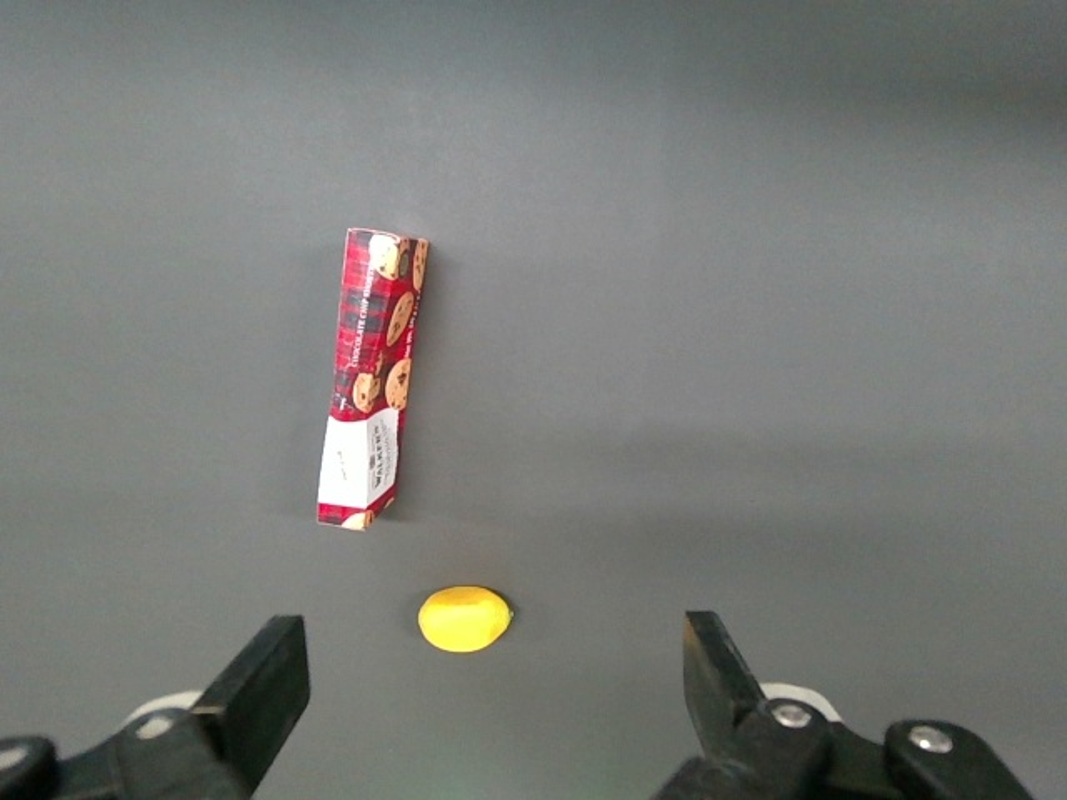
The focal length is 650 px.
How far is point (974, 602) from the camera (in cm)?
61.7
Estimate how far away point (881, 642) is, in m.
0.625
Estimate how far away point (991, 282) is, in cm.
55.5
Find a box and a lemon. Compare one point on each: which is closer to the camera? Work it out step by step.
Box: at (384, 270), depth: about 46.6 cm
Lemon: at (460, 617), depth: about 56.9 cm
Compare the depths: 46.6 < 56.9
Closer to the camera: box
